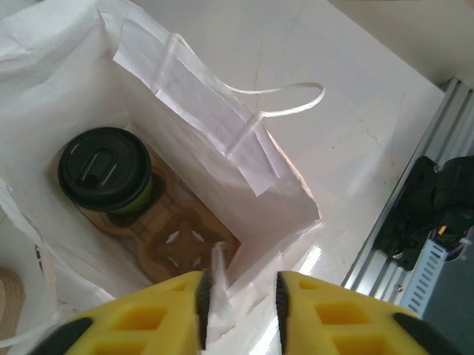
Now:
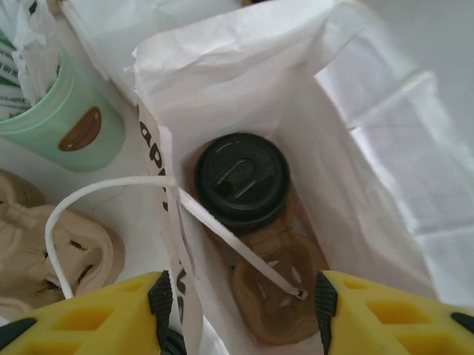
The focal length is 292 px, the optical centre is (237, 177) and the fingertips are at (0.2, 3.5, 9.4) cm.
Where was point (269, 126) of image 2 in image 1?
[119, 116]
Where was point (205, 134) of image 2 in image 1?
[53, 139]
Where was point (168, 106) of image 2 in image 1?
out of view
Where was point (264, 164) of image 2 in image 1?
[119, 148]
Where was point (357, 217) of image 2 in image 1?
[201, 163]
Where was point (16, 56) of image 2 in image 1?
out of view
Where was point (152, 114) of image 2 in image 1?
out of view
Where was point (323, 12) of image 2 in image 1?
[90, 5]
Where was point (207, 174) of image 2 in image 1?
[68, 175]
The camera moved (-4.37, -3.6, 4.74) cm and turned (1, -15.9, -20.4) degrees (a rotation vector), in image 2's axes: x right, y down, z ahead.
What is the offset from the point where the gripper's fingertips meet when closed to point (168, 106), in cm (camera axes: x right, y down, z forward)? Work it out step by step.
Match in image 1: out of view, so can't triangulate
Depth by eye ≈ 18.0 cm
Right of the camera = (x − centre x) × depth / focal length = (168 − 237) × 18.0 / 292 = -4.3 cm
Down from the camera = (y − centre y) × depth / focal length = (106 − 177) × 18.0 / 292 = -4.4 cm
From the fingertips = (right, down, depth) − fingertips = (-4.3, -4.4, 18.0) − (0.2, 3.5, 9.4) = (-4.5, -7.9, 8.6) cm
Between the fingers? no
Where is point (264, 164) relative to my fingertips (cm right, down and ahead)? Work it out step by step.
Match in image 1: (119, 148)
Lens distortion: small
Corrected for the turn = (119, 148) rotated by (-1, 15.9, 20.4) degrees = (219, 132)
Shift in x = 219 − 264 = -45 px
Pixels from centre = 219 − 237 = -18 px
Depth = (focal length × move right − pixels from centre × move ahead) / shift = (292 × (-4.37) − (-18) × 4.74) / (-45) = (-1276.04 − (-85.32)) / (-45) = -1190.72 / (-45) = 26.5 cm
Right of the camera = (x − centre x) × depth / focal length = (264 − 237) × 26.5 / 292 = 2.5 cm
Down from the camera = (y − centre y) × depth / focal length = (164 − 177) × 26.5 / 292 = -1.2 cm
From the fingertips = (right, down, depth) − fingertips = (2.5, -1.2, 26.5) − (0.2, 3.5, 9.4) = (2.3, -4.7, 17.1) cm
Between the fingers? no
